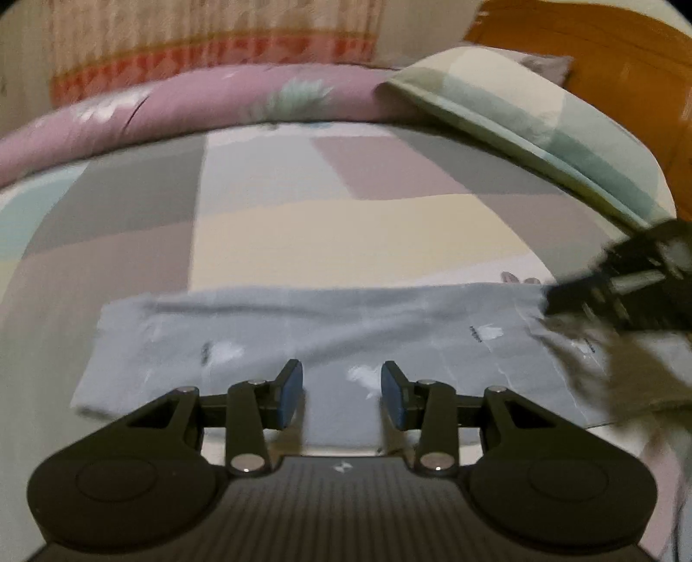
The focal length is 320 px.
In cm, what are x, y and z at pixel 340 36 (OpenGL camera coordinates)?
(-1.8, 175.7, -170.9)

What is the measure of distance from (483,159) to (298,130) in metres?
0.347

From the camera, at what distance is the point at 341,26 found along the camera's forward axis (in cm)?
165.5

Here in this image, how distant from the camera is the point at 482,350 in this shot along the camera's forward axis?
221mm

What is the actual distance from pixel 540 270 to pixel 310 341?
0.255m

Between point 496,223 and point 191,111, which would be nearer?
point 496,223

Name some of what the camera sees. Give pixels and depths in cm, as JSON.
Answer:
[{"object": "green-and-cream pillow", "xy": [510, 117], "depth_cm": 49.2}, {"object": "rolled pink quilt", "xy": [208, 100], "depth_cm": 48.8}, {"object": "folded grey-blue garment", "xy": [329, 342], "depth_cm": 21.3}, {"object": "patchwork bedsheet", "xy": [346, 229], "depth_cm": 31.0}]

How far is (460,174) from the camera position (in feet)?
1.500

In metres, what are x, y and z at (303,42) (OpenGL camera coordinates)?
(-0.266, 1.664, -1.670)

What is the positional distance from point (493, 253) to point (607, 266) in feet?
0.459

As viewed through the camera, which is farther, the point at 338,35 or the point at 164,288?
the point at 338,35

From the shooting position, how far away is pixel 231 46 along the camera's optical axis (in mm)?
1525

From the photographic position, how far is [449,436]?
0.067 meters

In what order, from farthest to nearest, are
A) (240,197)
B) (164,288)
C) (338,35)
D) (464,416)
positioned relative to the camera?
(338,35) → (240,197) → (164,288) → (464,416)

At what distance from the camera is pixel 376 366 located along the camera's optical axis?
20.3 cm

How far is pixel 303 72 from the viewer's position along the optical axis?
0.572 m

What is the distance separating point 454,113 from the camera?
54.2 centimetres

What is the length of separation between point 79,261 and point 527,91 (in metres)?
0.768
